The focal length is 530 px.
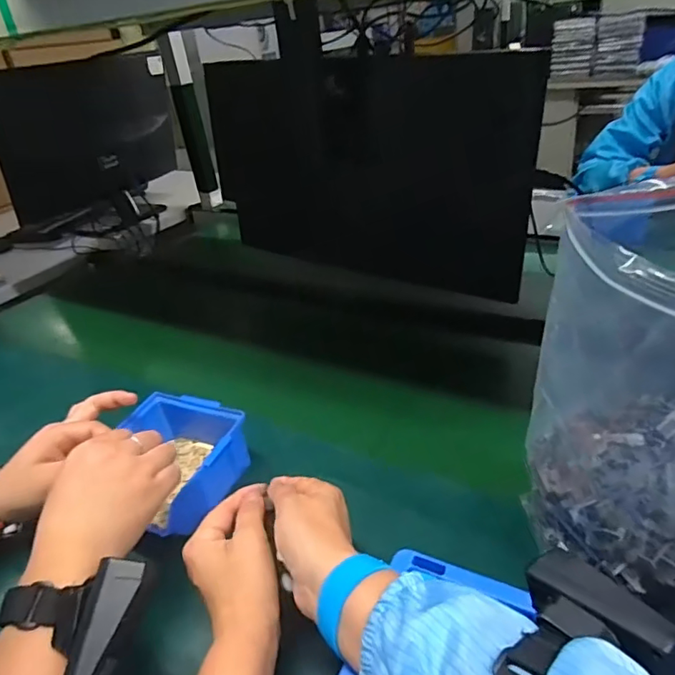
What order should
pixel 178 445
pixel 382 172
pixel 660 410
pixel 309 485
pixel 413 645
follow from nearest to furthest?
pixel 413 645 < pixel 660 410 < pixel 309 485 < pixel 178 445 < pixel 382 172

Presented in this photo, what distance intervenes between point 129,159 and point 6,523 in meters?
1.153

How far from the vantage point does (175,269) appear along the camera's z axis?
1050 millimetres

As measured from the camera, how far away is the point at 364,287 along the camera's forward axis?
0.769 metres

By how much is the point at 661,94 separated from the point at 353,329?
0.989 m

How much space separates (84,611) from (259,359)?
0.430 meters

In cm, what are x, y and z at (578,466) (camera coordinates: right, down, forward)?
(14.9, 8.0, 32.5)

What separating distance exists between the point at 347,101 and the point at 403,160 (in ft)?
0.360

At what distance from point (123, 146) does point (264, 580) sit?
132.2 cm

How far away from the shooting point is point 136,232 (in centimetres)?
131.6

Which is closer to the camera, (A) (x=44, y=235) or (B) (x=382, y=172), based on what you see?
(B) (x=382, y=172)

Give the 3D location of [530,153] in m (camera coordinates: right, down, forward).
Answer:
(0.237, -0.227, 0.647)

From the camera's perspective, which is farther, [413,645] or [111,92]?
[111,92]

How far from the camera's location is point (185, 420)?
0.564 meters

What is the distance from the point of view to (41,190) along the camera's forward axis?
1.283 m

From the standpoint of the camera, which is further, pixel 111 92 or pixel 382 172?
pixel 111 92

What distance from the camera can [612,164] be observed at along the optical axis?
44.94 inches

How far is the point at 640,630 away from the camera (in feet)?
0.766

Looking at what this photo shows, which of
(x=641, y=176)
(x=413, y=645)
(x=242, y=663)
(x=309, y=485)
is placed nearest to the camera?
(x=413, y=645)

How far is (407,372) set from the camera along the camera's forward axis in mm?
656

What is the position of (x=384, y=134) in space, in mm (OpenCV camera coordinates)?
(62, -270, 699)

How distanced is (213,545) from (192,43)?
4.229ft

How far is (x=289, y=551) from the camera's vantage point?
337mm
